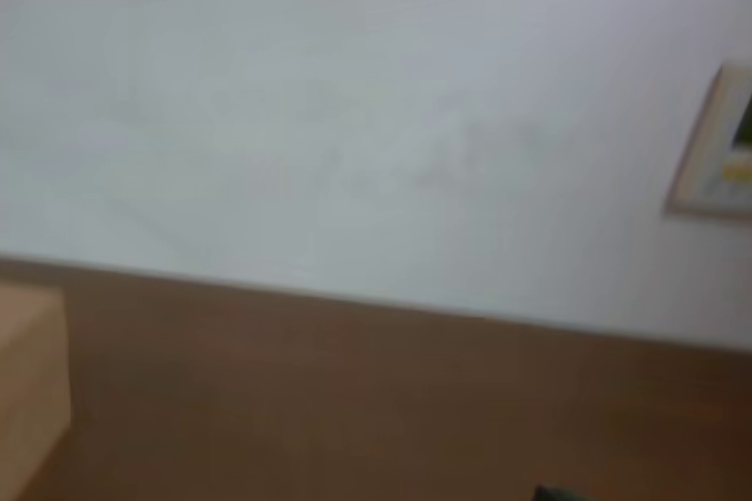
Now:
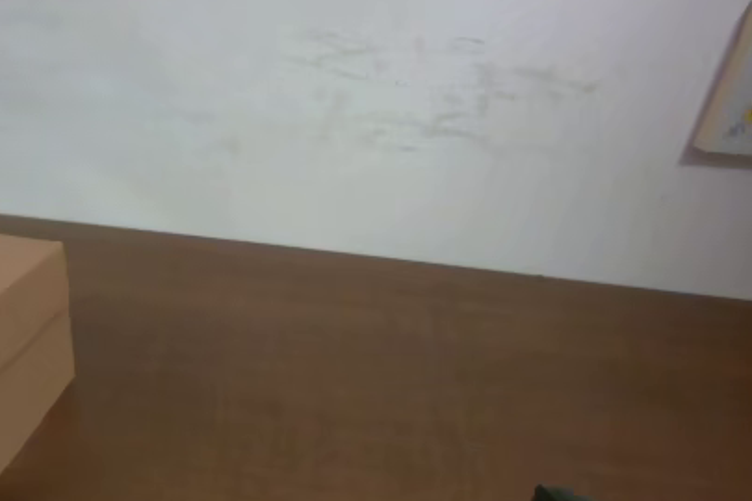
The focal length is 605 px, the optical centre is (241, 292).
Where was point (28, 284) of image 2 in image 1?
[30, 335]
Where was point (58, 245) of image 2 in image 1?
[57, 295]
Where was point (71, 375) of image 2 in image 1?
[68, 421]
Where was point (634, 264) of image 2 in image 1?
[618, 312]
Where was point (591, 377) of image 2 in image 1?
[577, 425]
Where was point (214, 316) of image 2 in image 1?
[209, 361]
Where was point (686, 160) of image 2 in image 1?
[666, 213]
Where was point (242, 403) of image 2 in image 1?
[235, 450]
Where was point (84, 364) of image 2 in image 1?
[81, 410]
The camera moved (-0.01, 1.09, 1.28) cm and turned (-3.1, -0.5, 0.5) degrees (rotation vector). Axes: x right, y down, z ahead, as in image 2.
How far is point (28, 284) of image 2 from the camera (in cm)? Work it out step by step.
In image 1: (30, 335)
Lens distortion: small
Corrected for the turn = (30, 335) rotated by (3.1, 0.5, -0.5) degrees = (37, 304)
Parallax in y = 304 - 284 = 20 px
Pixels from centre = 304 - 292 = 12 px
Depth = (focal length · move down - pixels from centre · move ahead) / parallax = (605 · 1.09 - 12 · 1.28) / 20 = (659.45 - 15.36) / 20 = 644.09 / 20 = 32.2 cm
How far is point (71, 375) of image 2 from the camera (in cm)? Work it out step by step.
In image 1: (68, 421)
Lens distortion: small
Corrected for the turn = (68, 421) rotated by (3.1, 0.5, -0.5) degrees = (76, 388)
Parallax in y = 388 - 375 = 13 px
Pixels from centre = 388 - 292 = 96 px
Depth = (focal length · move down - pixels from centre · move ahead) / parallax = (605 · 1.09 - 96 · 1.28) / 13 = (659.45 - 122.88) / 13 = 536.57 / 13 = 41.3 cm
